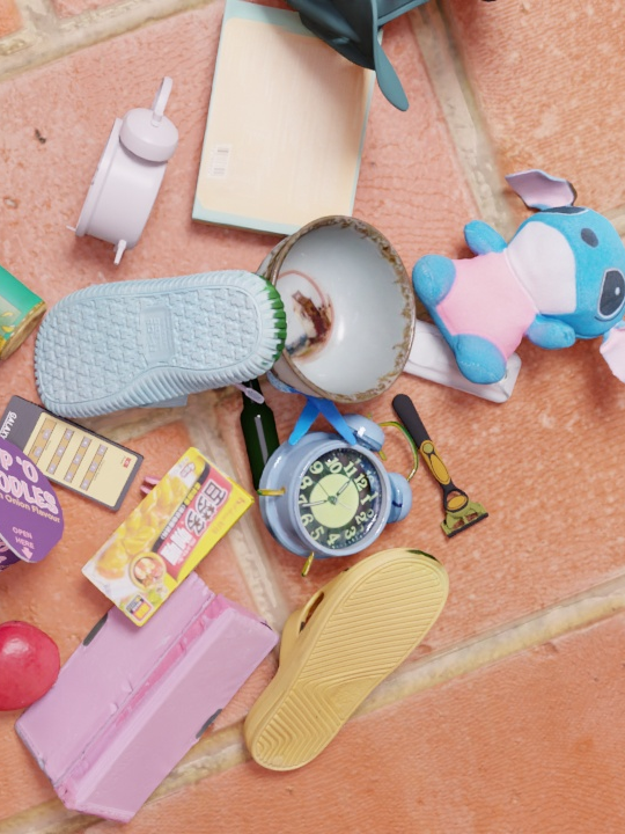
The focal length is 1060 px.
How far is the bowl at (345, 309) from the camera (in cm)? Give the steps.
Edge pixels: (336, 215), (336, 404)
True span across the line of sight: about 16.5 cm
Span in pixels = 404 - 215 = 189 px
Distance = focal length * true span / span in pixels = 1060 * 16.5 / 189 = 92.5 cm
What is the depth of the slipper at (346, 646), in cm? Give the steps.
Edge pixels: (432, 555), (250, 755)
True span across the line of sight: about 24.8 cm
Span in pixels = sqrt((432 - 250)^2 + (755 - 555)^2) = 270 px
Distance = focal length * true span / span in pixels = 1060 * 24.8 / 270 = 97.4 cm
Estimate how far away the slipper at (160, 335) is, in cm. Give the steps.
Edge pixels: (34, 359), (285, 321)
True span across the line of sight: about 21.7 cm
Span in pixels = sqrt((285 - 34)^2 + (359 - 321)^2) = 254 px
Distance = focal length * true span / span in pixels = 1060 * 21.7 / 254 = 90.6 cm
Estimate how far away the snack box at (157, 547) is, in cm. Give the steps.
Edge pixels: (222, 472), (108, 599)
True span across the line of sight: about 15.3 cm
Span in pixels = sqrt((222 - 108)^2 + (599 - 472)^2) = 171 px
Distance = focal length * true span / span in pixels = 1060 * 15.3 / 171 = 94.8 cm
